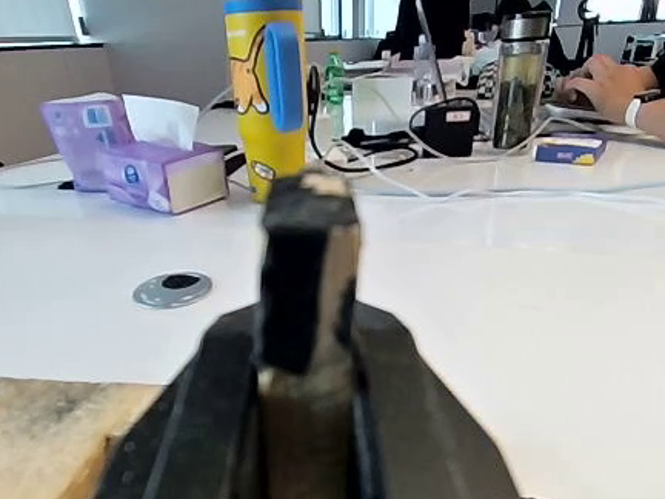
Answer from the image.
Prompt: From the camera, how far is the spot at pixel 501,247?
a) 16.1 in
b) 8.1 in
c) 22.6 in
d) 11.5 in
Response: a)

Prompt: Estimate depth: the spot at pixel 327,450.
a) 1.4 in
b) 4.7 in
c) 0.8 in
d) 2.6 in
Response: d)

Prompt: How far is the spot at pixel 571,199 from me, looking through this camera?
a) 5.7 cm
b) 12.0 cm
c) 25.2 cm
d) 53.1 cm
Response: d)

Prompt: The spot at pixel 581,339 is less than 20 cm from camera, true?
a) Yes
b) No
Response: b)

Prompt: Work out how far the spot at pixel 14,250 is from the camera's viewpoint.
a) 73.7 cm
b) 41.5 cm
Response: b)

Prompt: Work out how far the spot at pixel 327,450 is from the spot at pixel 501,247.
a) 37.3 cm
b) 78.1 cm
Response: a)

